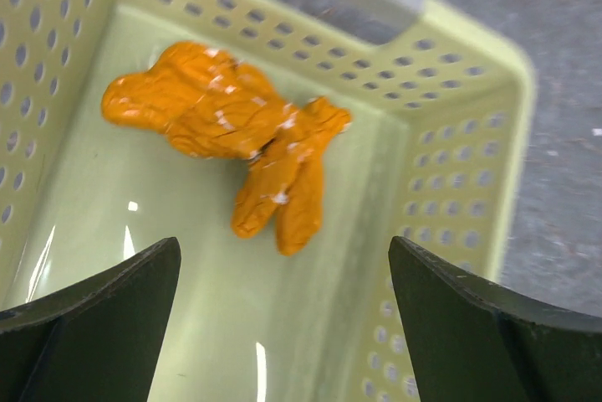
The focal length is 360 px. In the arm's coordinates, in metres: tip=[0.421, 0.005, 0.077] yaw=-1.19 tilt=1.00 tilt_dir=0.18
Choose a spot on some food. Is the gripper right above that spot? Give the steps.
Food: pixel (203, 98)
Going straight down, the gripper lands at: (254, 244)
Error right in the picture ≈ -0.031 m
Error up in the picture ≈ 0.073 m
Picture right, in the arm's axes = (cos(yaw), sin(yaw)) = (cos(-1.19), sin(-1.19)) = (0.372, -0.928)
Picture up, in the arm's axes = (-sin(yaw), cos(yaw)) = (0.928, 0.372)
Move = error right · picture right + error up · picture up = -0.031 · (0.372, -0.928) + 0.073 · (0.928, 0.372) = (0.056, 0.056) m
New position = tip + move = (0.421, 0.005) + (0.056, 0.056) = (0.477, 0.061) m
Distance to move = √(0.056² + 0.056²) = 0.079 m
Lined up (within 0.02 m)? 0.079 ≥ 0.02, so no
